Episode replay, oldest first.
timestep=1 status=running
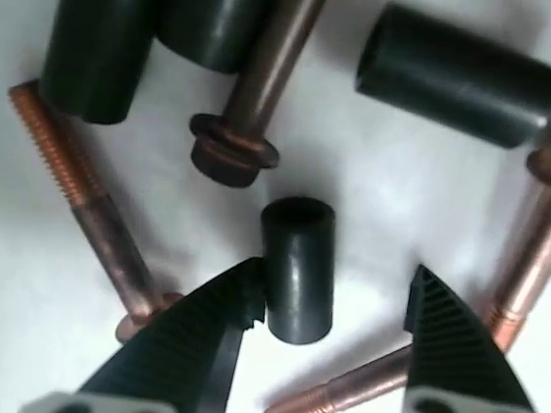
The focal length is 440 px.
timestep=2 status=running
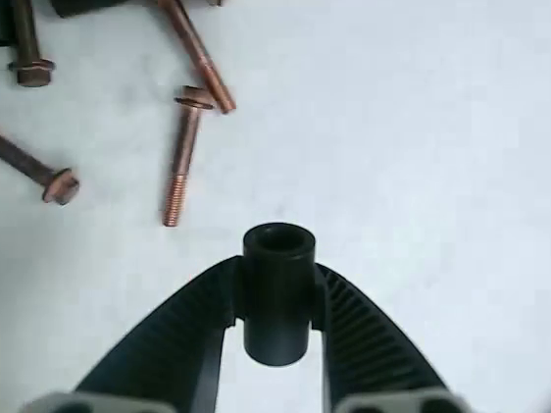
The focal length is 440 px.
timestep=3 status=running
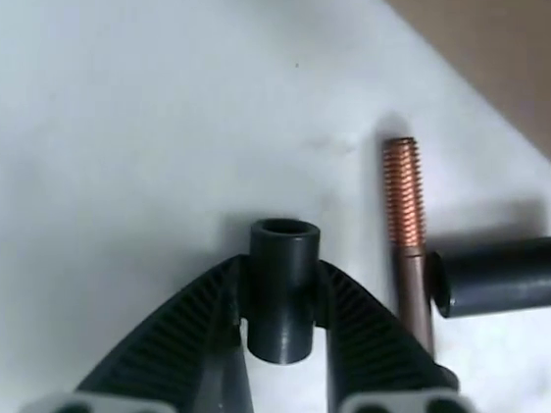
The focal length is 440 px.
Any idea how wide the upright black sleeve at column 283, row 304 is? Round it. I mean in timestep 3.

2 cm

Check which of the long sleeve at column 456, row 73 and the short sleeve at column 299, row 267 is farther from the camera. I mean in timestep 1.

the short sleeve

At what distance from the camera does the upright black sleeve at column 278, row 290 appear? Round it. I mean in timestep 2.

12 cm

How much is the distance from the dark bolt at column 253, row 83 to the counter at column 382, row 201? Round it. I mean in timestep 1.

5 cm

